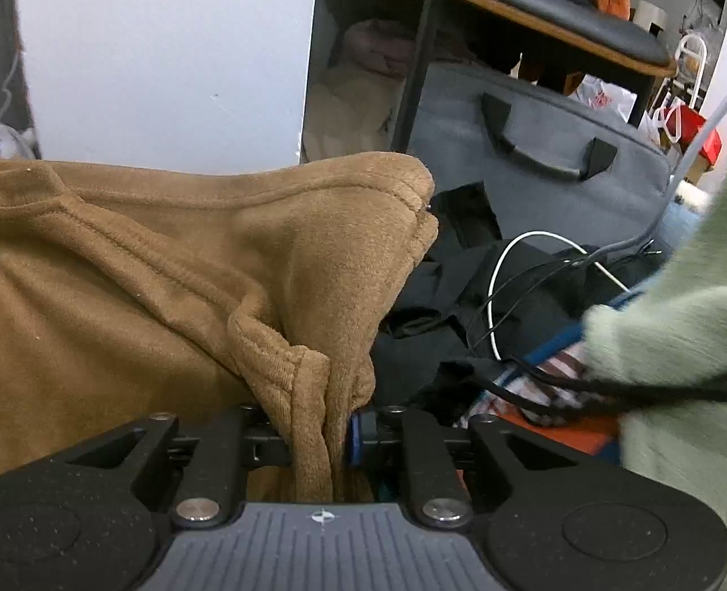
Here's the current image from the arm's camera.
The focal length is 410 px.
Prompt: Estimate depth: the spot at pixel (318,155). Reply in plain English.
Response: Around 581 mm.

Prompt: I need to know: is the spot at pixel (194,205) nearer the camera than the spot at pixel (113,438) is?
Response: no

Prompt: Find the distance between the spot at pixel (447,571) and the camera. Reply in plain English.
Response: The spot at pixel (447,571) sits about 46 mm away.

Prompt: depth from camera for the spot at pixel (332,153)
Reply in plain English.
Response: It's roughly 572 mm from the lens.

